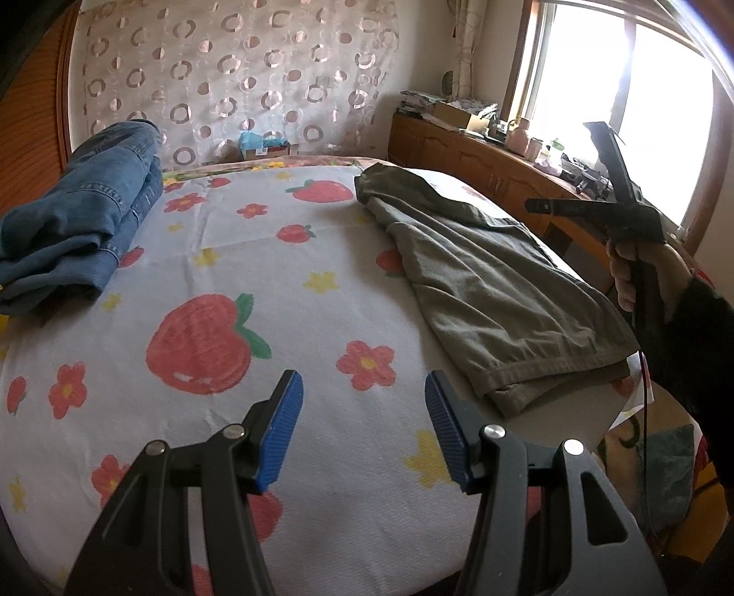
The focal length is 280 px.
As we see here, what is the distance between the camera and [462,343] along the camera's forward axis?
0.561ft

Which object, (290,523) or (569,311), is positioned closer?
(290,523)

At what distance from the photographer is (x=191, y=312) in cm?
17.2

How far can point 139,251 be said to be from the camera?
206 mm

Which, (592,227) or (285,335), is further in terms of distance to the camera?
(592,227)

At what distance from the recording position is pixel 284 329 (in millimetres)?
177

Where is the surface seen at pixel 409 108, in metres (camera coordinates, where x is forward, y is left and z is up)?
(1.765, -0.339, 1.518)

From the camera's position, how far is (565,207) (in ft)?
0.75

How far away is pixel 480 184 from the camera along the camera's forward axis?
4.640 ft

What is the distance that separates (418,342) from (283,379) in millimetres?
103

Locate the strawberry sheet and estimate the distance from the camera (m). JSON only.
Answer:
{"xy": [257, 257], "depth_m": 0.224}

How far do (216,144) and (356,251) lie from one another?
1938 millimetres

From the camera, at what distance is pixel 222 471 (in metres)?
0.06

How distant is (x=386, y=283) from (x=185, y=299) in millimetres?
156

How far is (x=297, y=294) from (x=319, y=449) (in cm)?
11.3

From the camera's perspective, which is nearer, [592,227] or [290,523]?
[290,523]

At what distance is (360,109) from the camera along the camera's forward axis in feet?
5.71

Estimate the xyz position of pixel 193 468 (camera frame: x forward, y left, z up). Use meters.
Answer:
(0.061, 0.049, -0.047)
